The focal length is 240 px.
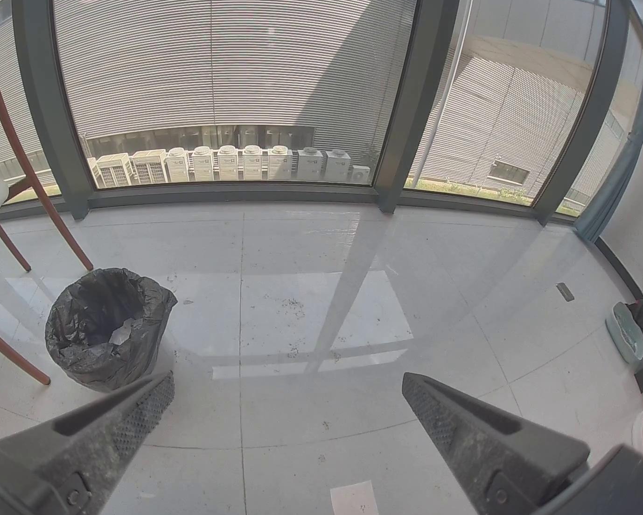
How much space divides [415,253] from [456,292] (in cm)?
22.0

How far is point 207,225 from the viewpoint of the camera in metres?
0.893

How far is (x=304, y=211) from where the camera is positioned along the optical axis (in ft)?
3.438

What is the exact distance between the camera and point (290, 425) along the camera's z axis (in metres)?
0.476

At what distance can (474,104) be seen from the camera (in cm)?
94.6

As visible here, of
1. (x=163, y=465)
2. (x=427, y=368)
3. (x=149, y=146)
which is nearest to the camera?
(x=163, y=465)

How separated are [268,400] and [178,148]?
1.013m

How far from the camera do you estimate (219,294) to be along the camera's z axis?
687 millimetres

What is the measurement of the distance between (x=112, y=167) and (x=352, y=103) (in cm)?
111.2

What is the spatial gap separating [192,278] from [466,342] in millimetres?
897

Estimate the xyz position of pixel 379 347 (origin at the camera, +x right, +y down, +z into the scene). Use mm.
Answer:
(164, 249, 650)

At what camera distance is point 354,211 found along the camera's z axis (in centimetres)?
109.7

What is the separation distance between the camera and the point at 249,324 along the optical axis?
63.9cm

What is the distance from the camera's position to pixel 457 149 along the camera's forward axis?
111.1 centimetres

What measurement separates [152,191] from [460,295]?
1348 millimetres

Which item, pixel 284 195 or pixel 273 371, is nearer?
pixel 273 371

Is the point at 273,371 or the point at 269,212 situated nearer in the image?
the point at 273,371

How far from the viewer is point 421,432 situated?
1.629 ft

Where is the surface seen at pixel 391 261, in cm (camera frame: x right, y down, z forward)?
(26.3, 1.3, 90.2)

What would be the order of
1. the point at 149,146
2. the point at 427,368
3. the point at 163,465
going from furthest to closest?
1. the point at 149,146
2. the point at 427,368
3. the point at 163,465

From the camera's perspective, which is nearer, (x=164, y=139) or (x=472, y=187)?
(x=164, y=139)

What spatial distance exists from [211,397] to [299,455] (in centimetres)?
24.2

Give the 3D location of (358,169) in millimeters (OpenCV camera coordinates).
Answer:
(181, -419, 1126)
